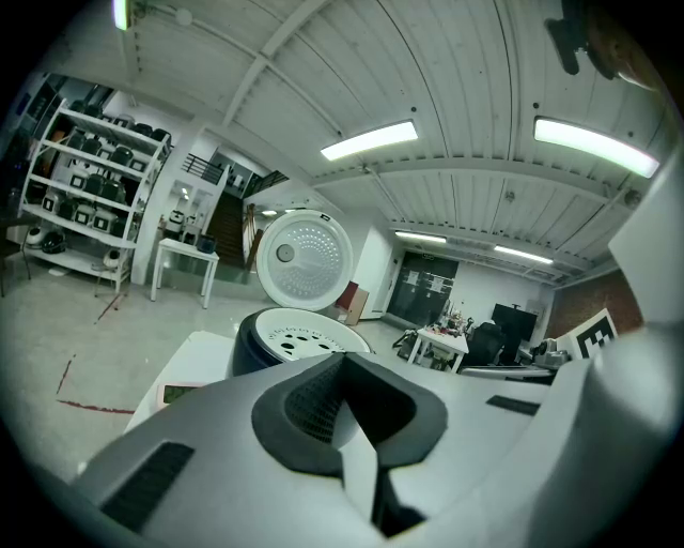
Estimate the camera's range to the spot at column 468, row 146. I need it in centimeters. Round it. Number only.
124
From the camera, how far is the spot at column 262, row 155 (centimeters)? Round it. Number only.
230
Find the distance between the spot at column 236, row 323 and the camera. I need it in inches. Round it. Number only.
74
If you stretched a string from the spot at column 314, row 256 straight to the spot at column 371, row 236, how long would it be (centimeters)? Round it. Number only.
340
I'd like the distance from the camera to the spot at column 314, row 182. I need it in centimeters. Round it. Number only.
310
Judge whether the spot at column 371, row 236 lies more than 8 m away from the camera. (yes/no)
No
